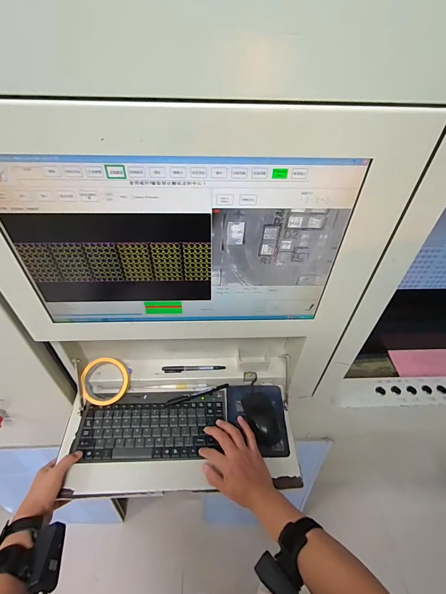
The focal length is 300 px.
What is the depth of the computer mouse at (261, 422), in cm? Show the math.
Edges: (252, 391), (268, 447)
True size parallel to the image plane ≈ 11.8 cm
Apparent size = √((268 - 252)² + (447 - 391)²) = 58 px
Distance = focal length · true size / apparent size = 300 · 11.8 / 58 = 61.0 cm
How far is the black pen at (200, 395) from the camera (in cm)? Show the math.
Edges: (165, 404), (228, 386)
True size parallel to the image plane ≈ 14.2 cm
Apparent size = √((228 - 165)² + (404 - 386)²) = 66 px
Distance = focal length · true size / apparent size = 300 · 14.2 / 66 = 64.5 cm
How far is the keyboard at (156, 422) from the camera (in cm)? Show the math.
Edges: (76, 433), (224, 416)
True size parallel to the image plane ≈ 30.5 cm
Apparent size = √((224 - 76)² + (433 - 416)²) = 149 px
Distance = focal length · true size / apparent size = 300 · 30.5 / 149 = 61.4 cm
